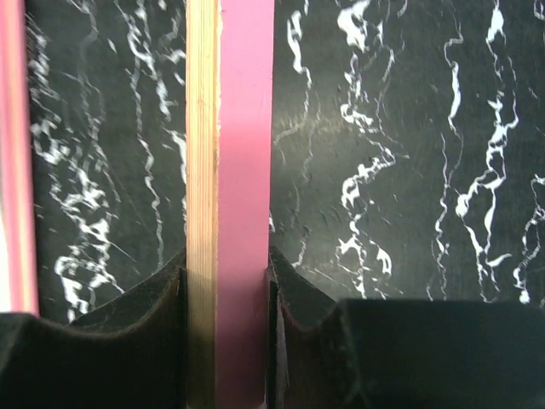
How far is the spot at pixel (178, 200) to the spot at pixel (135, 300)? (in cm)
27.1 cm
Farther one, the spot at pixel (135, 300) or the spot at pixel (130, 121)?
the spot at pixel (130, 121)
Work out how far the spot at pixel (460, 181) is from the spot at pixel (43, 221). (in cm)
40.1 cm
